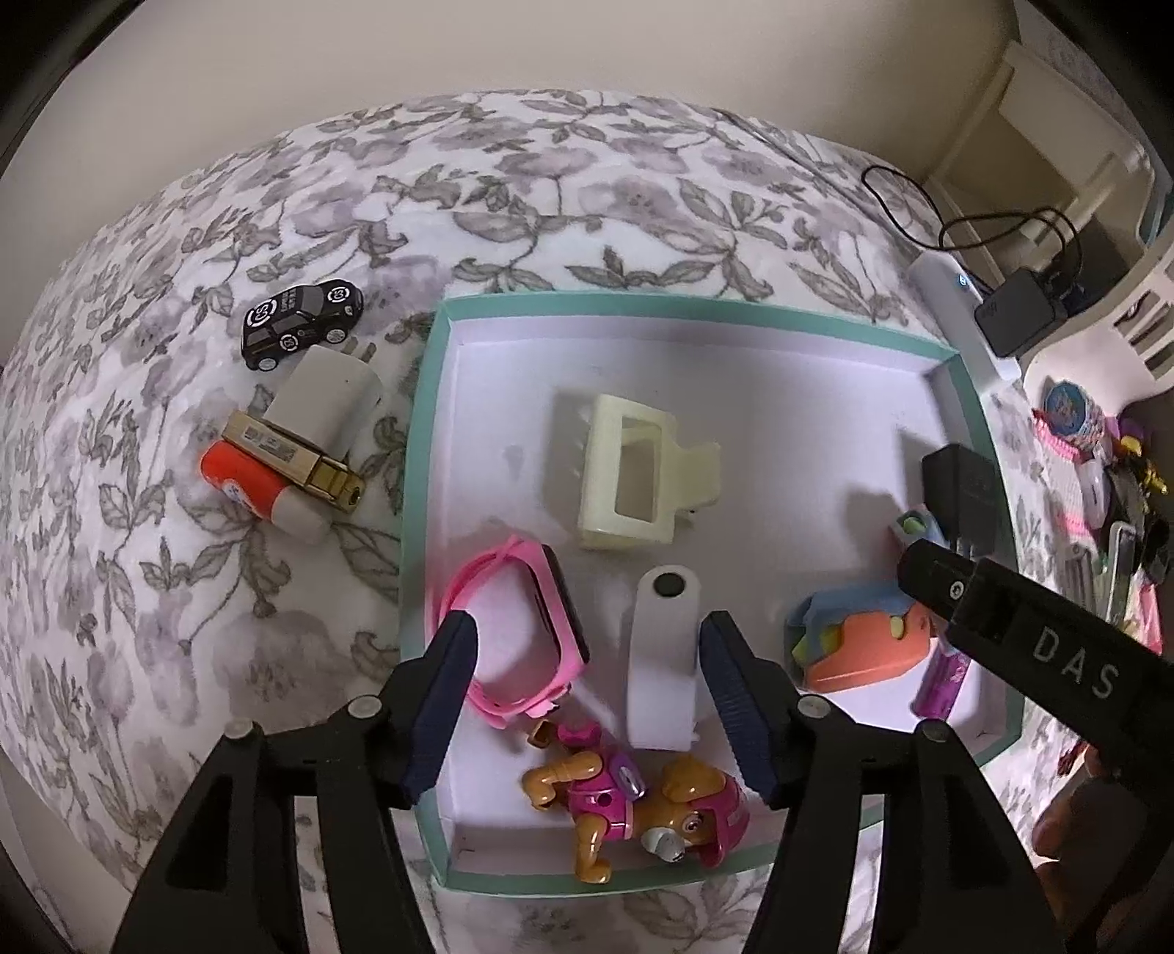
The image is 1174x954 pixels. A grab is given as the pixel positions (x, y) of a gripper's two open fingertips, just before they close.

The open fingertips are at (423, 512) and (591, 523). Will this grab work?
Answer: No

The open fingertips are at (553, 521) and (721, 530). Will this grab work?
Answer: Yes

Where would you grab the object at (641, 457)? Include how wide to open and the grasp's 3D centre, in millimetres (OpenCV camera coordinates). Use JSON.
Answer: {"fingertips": [[551, 479], [724, 495]], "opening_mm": 69, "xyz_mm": [22, -6, 174]}

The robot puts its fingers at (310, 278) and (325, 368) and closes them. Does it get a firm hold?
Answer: No

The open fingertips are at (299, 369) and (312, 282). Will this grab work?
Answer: Yes

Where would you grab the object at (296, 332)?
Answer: [[300, 376], [304, 283]]

